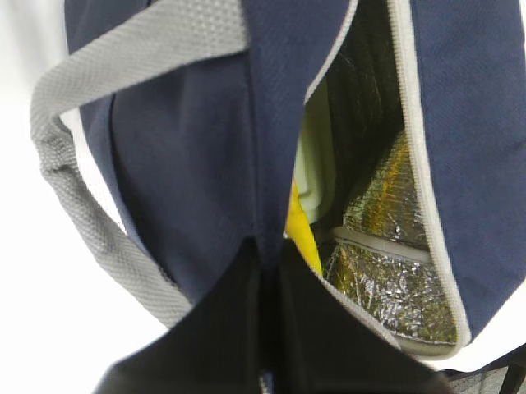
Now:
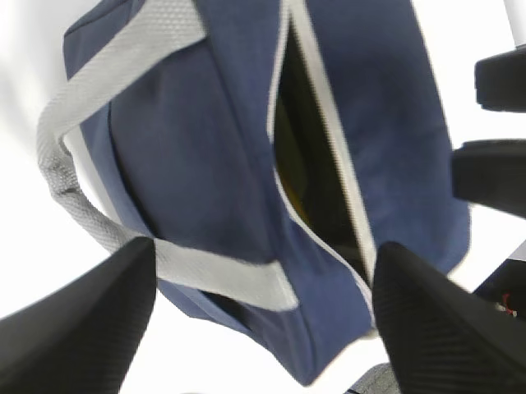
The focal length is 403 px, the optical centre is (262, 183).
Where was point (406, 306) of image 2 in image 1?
on the gripper
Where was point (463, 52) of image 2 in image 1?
out of view
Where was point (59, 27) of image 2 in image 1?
out of view
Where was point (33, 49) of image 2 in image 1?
out of view
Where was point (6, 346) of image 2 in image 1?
on the gripper
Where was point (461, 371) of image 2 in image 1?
on the gripper
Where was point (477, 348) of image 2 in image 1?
on the gripper
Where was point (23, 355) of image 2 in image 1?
on the gripper
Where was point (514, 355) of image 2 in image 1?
on the gripper
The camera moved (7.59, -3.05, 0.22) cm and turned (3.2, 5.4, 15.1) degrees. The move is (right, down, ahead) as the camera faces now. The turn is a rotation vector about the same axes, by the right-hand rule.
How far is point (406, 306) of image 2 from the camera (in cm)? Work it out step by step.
Match in image 1: it moves with the camera, so can't triangulate
Estimated depth ≈ 10.0 cm
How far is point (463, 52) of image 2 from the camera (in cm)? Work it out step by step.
Match in image 1: out of view, so can't triangulate
Estimated depth ≈ 51.3 cm
